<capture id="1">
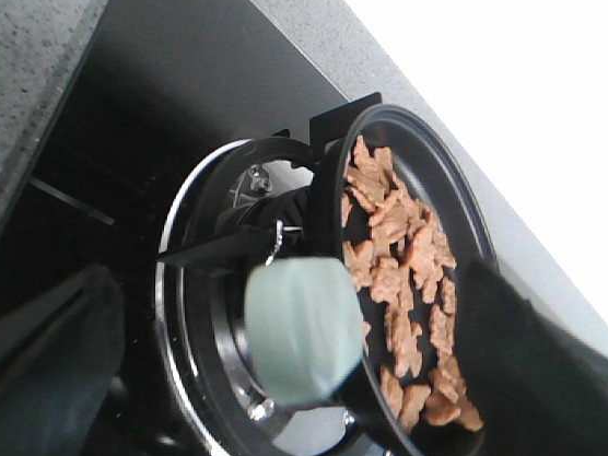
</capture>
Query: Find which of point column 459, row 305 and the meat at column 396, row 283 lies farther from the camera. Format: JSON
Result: {"estimate": "meat at column 396, row 283"}
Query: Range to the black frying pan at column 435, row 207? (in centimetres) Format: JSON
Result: {"estimate_cm": 32}
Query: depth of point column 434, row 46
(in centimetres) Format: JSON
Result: {"estimate_cm": 48}
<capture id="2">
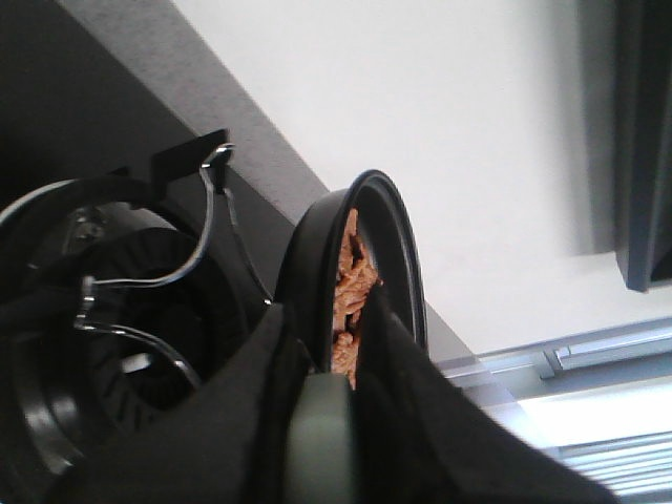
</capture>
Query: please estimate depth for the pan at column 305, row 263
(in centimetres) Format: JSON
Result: {"estimate_cm": 16}
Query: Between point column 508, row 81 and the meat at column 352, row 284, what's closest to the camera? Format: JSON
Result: {"estimate": "meat at column 352, row 284"}
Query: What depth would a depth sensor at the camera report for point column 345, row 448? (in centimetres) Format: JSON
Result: {"estimate_cm": 9}
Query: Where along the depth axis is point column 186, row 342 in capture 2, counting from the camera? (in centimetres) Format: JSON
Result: {"estimate_cm": 27}
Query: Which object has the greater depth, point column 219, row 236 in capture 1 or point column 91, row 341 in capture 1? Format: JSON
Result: {"estimate": "point column 219, row 236 in capture 1"}
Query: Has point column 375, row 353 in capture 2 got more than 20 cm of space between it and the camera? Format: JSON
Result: {"estimate": false}
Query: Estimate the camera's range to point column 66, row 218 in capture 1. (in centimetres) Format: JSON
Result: {"estimate_cm": 21}
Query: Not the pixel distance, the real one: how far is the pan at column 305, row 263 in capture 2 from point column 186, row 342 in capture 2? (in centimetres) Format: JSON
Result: {"estimate_cm": 14}
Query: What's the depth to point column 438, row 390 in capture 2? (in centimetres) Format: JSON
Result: {"estimate_cm": 8}
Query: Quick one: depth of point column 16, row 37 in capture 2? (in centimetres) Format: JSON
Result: {"estimate_cm": 26}
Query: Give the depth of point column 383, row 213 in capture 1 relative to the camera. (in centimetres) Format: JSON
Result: {"estimate_cm": 26}
